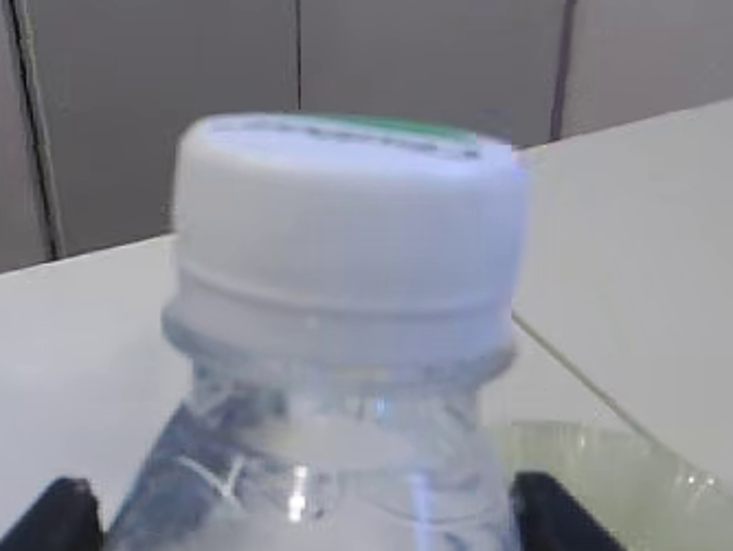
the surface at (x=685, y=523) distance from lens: 62.3 cm
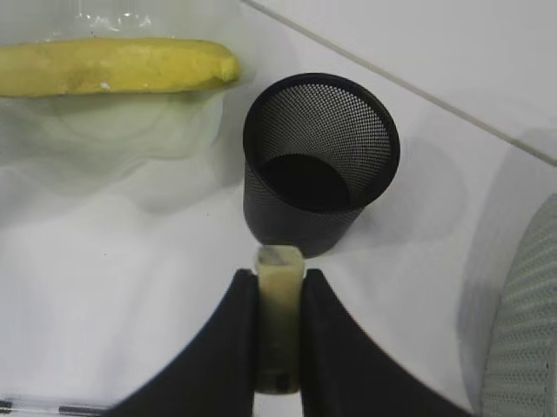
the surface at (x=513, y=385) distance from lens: 22.8 cm
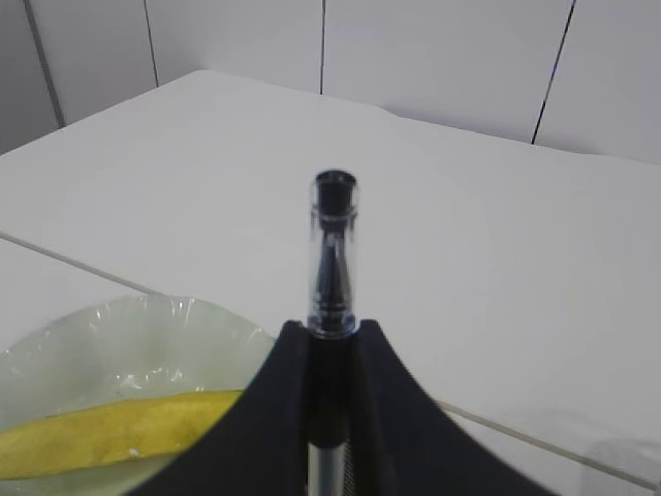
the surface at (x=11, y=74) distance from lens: 125.0 cm
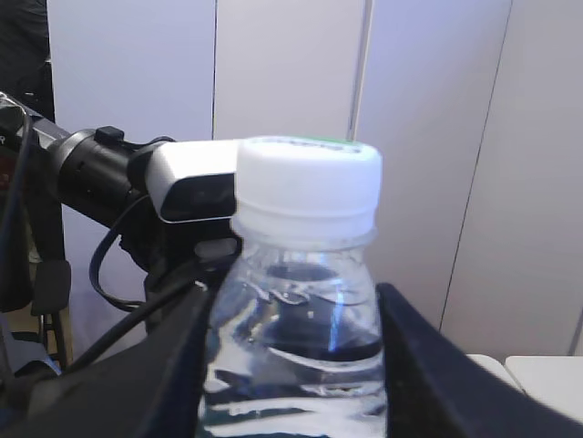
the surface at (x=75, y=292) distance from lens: 125.7 cm
